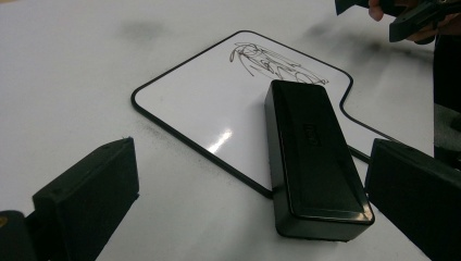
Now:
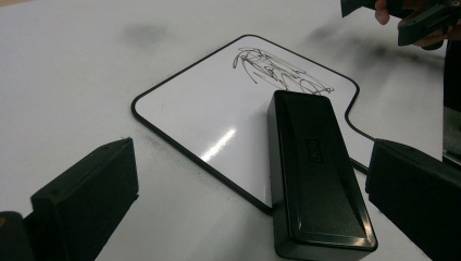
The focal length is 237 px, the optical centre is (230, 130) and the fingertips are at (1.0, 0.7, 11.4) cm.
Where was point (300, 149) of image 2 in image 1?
[298, 133]
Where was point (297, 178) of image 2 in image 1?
[296, 160]
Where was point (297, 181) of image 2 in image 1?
[296, 162]
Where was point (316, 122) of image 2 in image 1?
[313, 108]
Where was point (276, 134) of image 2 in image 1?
[275, 120]
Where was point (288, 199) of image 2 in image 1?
[288, 178]
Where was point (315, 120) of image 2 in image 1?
[312, 106]
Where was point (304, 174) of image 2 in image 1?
[303, 156]
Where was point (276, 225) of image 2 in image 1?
[277, 206]
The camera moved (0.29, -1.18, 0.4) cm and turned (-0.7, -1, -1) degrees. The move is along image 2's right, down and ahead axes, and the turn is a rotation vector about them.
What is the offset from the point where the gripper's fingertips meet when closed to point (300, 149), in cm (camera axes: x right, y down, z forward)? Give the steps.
Match in image 1: (298, 133)
Lens distortion: small
Corrected for the turn = (298, 133) rotated by (0.7, 1, 1) degrees = (302, 131)
Disparity in y = 131 - 149 = -18 px
Pixels from centre = 131 - 130 = 1 px
Depth = (focal length × move down - pixels from centre × move ahead) / disparity = (237 × (-1.18) - 1 × 0.4) / (-18) = (-279.66 - 0.4) / (-18) = -280.06 / (-18) = 15.6 cm
Right of the camera = (x - centre x) × depth / focal length = (300 - 230) × 15.6 / 237 = 4.6 cm
Down from the camera = (y - centre y) × depth / focal length = (149 - 130) × 15.6 / 237 = 1.3 cm
From the fingertips = (right, down, depth) - fingertips = (4.6, 1.3, 15.6) - (1.0, 0.7, 11.4) = (3.6, 0.6, 4.2) cm
Between the fingers? no
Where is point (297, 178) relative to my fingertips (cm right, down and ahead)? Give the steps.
Match in image 1: (296, 160)
Lens distortion: small
Corrected for the turn = (296, 160) rotated by (0.7, 1, 1) degrees = (300, 158)
Disparity in y = 158 - 178 = -20 px
Pixels from centre = 158 - 130 = 28 px
Depth = (focal length × move down - pixels from centre × move ahead) / disparity = (237 × (-1.18) - 28 × 0.4) / (-20) = (-279.66 - 11.2) / (-20) = -290.86 / (-20) = 14.5 cm
Right of the camera = (x - centre x) × depth / focal length = (297 - 230) × 14.5 / 237 = 4.1 cm
Down from the camera = (y - centre y) × depth / focal length = (178 - 130) × 14.5 / 237 = 2.9 cm
From the fingertips = (right, down, depth) - fingertips = (4.1, 2.9, 14.5) - (1.0, 0.7, 11.4) = (3.1, 2.2, 3.1) cm
Between the fingers? no
